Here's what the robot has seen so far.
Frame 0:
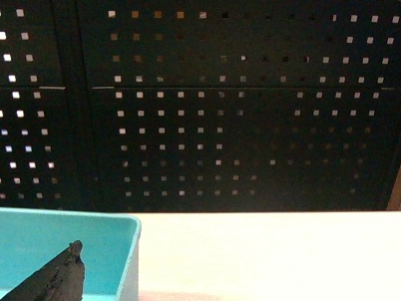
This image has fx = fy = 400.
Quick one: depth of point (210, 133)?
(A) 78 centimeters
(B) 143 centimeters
(A) 78 centimeters
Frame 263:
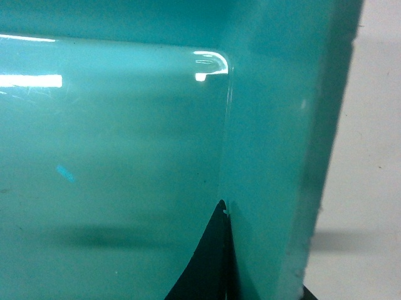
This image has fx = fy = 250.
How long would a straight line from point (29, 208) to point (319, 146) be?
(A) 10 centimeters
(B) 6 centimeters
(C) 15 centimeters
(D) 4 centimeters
(C) 15 centimeters
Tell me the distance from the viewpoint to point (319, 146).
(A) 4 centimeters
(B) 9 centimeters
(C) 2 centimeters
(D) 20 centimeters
(B) 9 centimeters
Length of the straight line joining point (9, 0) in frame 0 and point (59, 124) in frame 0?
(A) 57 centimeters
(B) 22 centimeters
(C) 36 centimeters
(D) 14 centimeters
(B) 22 centimeters
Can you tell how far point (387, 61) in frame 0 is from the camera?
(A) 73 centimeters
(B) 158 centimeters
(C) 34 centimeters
(A) 73 centimeters
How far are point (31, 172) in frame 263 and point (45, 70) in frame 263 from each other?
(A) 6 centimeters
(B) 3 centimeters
(A) 6 centimeters
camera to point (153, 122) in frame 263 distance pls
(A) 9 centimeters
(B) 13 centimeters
(B) 13 centimeters
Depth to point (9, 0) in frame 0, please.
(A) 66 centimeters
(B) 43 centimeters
(A) 66 centimeters
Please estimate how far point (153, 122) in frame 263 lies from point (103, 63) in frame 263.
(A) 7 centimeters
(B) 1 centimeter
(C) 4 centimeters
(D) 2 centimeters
(C) 4 centimeters
